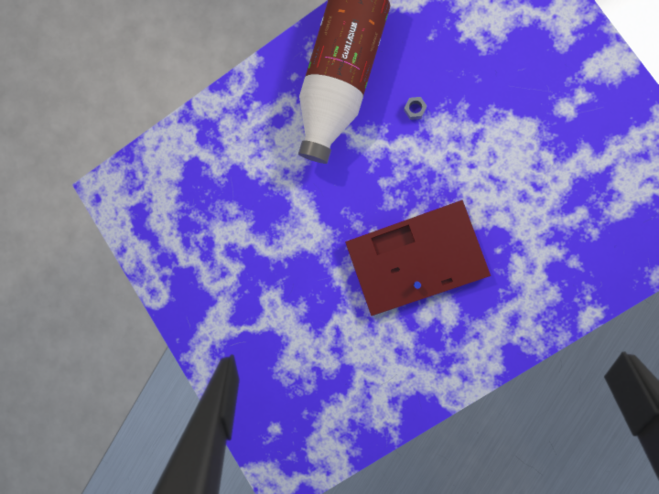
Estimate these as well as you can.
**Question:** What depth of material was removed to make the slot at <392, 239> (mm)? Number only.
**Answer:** 10

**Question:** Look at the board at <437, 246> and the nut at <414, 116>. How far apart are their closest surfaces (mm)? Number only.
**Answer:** 92

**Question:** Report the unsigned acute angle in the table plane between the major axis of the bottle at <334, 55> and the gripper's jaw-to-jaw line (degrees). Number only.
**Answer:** 73

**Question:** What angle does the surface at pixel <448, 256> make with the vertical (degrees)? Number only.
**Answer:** 90

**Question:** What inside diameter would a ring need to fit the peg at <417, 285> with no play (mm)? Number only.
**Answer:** 6

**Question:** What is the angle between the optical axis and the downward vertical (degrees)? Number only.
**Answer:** 8

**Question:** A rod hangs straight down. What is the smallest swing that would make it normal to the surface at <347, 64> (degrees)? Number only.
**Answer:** 24

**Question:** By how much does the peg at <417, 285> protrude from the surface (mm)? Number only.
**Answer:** 14

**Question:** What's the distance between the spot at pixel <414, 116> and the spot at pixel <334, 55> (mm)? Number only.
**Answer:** 99

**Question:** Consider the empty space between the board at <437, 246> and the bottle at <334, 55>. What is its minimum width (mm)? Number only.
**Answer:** 78

